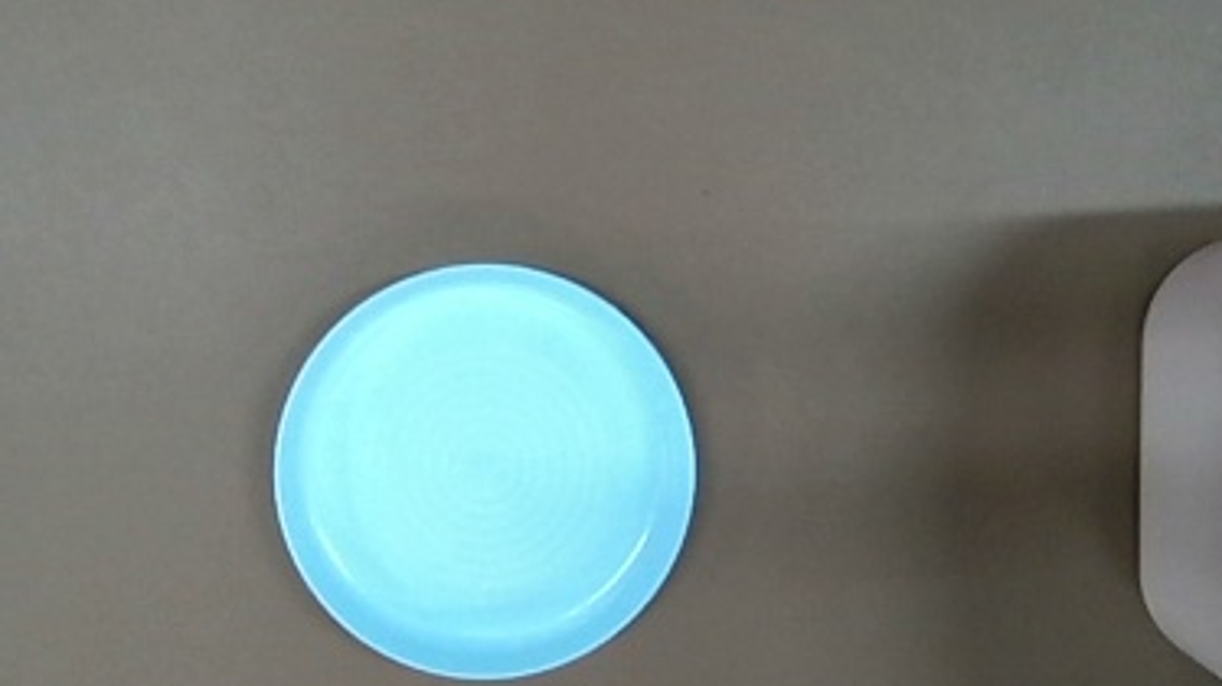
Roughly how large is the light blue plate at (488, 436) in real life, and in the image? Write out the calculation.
True size ≈ 18.6 cm
Edges: (276, 472), (694, 472)
Size in pixels = 694 − 276 = 418 px
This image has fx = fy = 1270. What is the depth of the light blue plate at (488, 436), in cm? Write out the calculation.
Distance = focal length × true size ÷ size in pixels = 1270 × 18.6 ÷ 418 = 56.5 cm
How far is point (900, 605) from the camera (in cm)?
59.2
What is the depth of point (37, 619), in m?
0.579
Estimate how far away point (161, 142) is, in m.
0.557
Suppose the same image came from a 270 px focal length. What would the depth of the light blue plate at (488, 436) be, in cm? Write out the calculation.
Distance = focal length × true size ÷ size in pixels = 270 × 18.6 ÷ 418 = 12.0 cm
